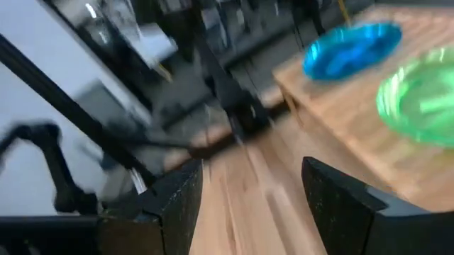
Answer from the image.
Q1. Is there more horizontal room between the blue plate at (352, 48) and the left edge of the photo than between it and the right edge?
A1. Yes.

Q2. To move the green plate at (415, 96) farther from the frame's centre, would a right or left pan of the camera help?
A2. Left.

